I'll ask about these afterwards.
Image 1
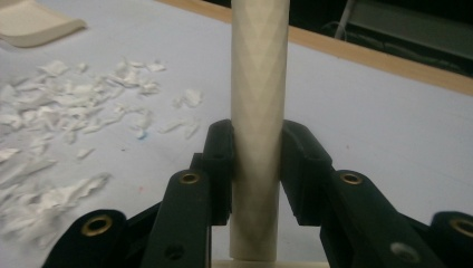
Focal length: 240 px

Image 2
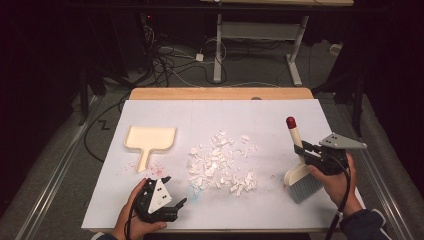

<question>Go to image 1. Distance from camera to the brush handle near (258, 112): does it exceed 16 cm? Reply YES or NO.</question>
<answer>NO</answer>
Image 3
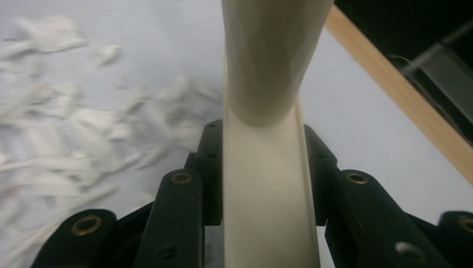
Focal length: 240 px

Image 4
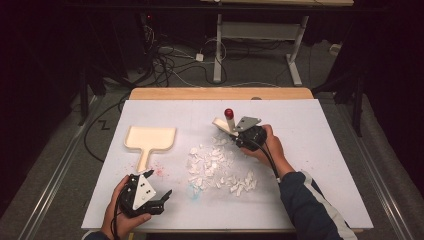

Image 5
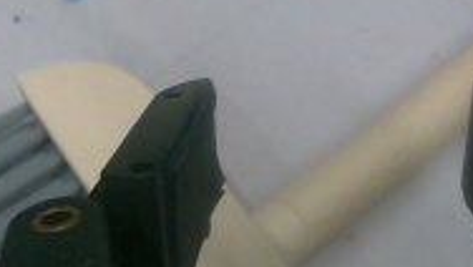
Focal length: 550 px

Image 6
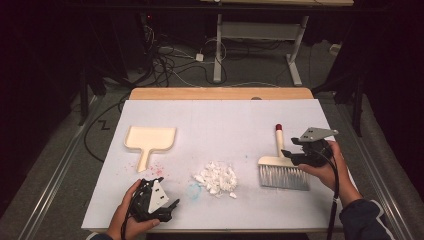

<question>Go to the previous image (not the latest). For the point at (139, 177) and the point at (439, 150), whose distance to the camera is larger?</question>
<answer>the point at (439, 150)</answer>
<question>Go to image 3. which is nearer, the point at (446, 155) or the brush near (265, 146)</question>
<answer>the brush near (265, 146)</answer>
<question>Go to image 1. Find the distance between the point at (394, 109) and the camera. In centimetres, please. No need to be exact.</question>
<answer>~28 cm</answer>
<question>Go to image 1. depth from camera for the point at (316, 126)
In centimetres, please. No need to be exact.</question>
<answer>~26 cm</answer>
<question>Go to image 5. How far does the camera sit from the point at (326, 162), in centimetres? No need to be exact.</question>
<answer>~18 cm</answer>
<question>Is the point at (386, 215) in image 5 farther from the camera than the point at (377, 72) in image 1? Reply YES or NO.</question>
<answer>NO</answer>
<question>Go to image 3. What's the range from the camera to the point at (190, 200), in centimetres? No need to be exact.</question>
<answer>~6 cm</answer>
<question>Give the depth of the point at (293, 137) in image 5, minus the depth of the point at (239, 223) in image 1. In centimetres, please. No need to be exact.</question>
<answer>9 cm</answer>
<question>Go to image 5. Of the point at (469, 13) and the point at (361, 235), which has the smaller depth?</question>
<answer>the point at (361, 235)</answer>
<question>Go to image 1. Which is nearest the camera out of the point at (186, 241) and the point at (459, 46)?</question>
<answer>the point at (186, 241)</answer>
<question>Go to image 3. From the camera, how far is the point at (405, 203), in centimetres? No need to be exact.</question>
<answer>~19 cm</answer>
